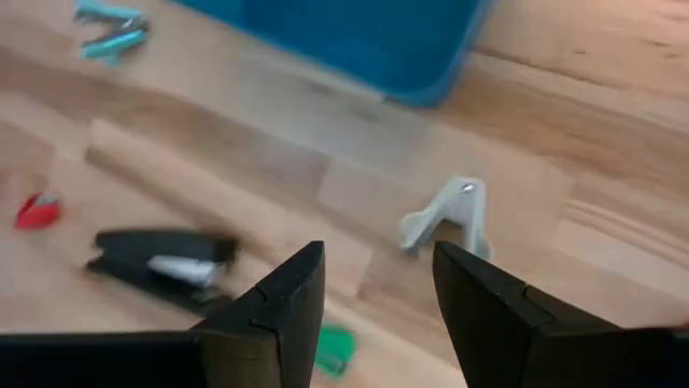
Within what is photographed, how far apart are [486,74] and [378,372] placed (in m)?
0.19

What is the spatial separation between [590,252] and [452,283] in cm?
13.7

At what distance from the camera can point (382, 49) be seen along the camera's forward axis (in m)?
0.22

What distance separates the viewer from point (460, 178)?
0.20 metres

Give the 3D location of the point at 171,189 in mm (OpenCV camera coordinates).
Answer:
(-146, -5, 281)

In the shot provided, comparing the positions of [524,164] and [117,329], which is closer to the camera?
[524,164]

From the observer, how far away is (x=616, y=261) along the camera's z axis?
0.586ft

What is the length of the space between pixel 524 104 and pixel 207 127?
8.70 inches

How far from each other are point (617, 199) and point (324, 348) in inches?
7.26

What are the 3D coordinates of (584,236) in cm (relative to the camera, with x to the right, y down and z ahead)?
(12.3, 2.2, 18.3)

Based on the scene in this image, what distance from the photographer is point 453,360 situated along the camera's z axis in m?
0.21

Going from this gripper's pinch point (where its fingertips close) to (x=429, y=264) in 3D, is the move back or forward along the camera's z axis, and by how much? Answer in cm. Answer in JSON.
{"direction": "forward", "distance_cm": 10.2}

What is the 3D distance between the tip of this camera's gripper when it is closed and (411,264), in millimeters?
112

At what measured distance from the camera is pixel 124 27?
0.936 feet

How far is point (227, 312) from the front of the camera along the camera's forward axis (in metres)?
0.06

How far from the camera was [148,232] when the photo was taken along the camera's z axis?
0.26 meters

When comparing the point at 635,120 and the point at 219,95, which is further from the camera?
the point at 219,95

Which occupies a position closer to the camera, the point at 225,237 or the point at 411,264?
the point at 411,264

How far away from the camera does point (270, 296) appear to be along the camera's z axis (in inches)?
2.75

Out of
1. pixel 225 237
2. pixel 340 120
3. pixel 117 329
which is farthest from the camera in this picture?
pixel 117 329

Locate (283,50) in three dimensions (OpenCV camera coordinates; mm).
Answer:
(-48, -102, 244)

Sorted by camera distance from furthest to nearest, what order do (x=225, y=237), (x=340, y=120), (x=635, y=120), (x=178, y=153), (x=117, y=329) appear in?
(x=117, y=329) → (x=178, y=153) → (x=225, y=237) → (x=340, y=120) → (x=635, y=120)

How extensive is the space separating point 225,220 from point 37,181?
0.23 meters

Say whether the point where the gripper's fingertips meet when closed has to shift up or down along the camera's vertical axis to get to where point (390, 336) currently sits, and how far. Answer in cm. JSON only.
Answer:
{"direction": "down", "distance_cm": 7.1}

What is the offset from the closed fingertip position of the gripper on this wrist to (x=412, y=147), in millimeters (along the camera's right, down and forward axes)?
(27, -48, 105)

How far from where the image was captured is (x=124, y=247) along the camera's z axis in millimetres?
262

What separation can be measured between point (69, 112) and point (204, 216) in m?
0.18
